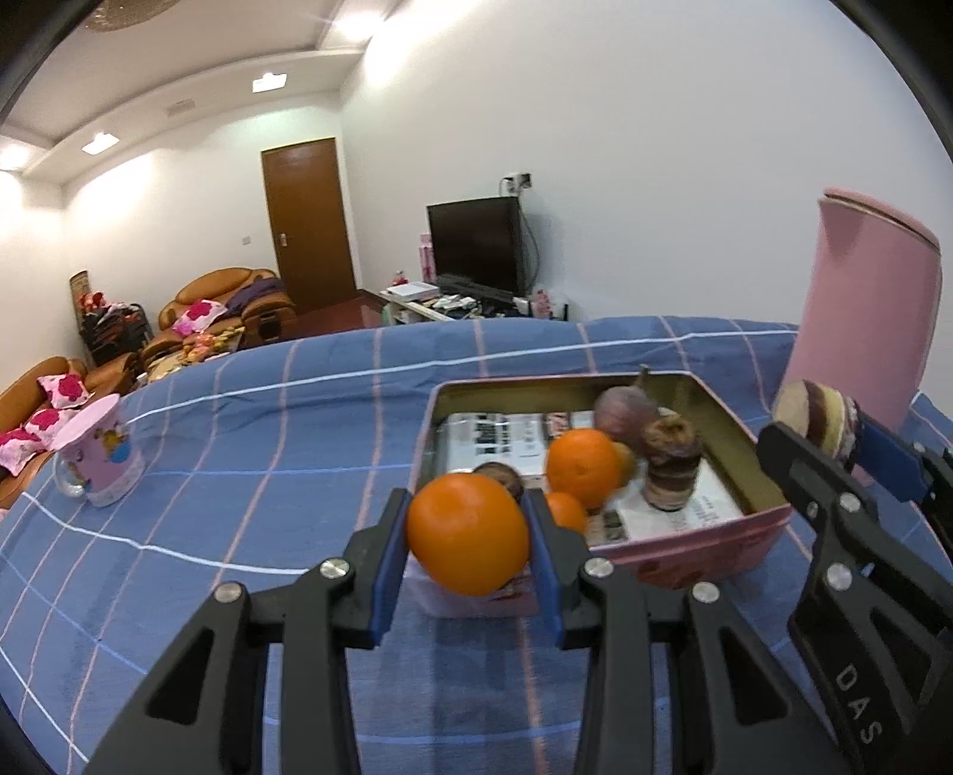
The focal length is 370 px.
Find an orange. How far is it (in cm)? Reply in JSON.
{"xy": [468, 534], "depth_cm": 9.3}
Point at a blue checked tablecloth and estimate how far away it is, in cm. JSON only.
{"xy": [268, 418], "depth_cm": 30.0}
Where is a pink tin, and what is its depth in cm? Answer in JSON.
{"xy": [703, 540], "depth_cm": 12.7}
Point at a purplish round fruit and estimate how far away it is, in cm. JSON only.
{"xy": [626, 409], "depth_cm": 21.9}
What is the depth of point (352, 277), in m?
4.114
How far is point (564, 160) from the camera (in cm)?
116.5
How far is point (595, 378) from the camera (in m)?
0.254
